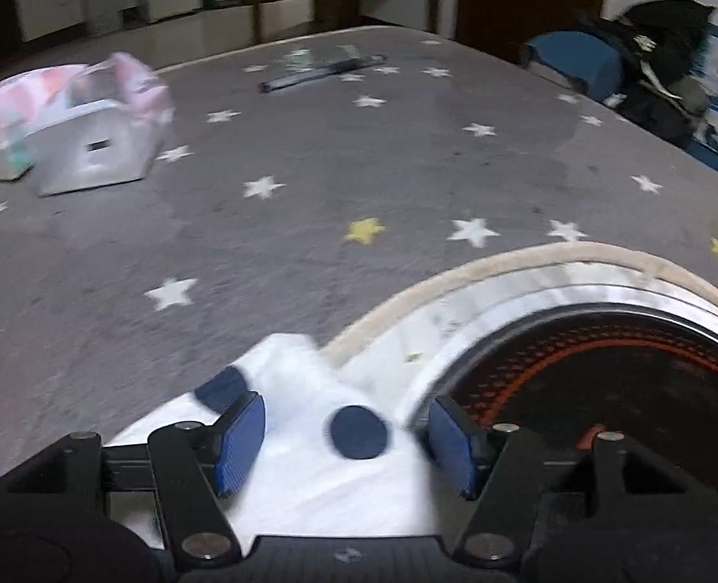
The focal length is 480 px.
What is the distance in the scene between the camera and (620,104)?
3.936ft

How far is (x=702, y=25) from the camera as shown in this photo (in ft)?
3.855

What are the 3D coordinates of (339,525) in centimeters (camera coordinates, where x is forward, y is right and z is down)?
(11.7, -0.5, 6.2)

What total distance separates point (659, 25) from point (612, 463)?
185.6 cm

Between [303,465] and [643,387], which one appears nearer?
[303,465]

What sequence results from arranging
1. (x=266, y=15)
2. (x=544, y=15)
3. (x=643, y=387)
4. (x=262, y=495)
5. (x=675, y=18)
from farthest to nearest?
1. (x=266, y=15)
2. (x=544, y=15)
3. (x=675, y=18)
4. (x=643, y=387)
5. (x=262, y=495)

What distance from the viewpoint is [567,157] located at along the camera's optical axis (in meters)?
0.336

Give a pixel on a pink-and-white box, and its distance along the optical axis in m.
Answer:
[68, 133], 0.264 m

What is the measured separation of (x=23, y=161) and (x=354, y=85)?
29.8 cm

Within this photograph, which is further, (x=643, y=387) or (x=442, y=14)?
(x=442, y=14)

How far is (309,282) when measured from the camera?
0.756ft

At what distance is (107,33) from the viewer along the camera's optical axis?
3578 mm

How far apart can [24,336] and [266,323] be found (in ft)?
0.415

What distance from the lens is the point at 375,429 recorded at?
0.140m

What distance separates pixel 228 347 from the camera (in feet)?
0.658

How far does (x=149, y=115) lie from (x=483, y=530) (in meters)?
0.334

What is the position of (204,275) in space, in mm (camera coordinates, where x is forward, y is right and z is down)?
(233, -77, -8)

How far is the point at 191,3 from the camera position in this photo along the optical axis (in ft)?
12.046
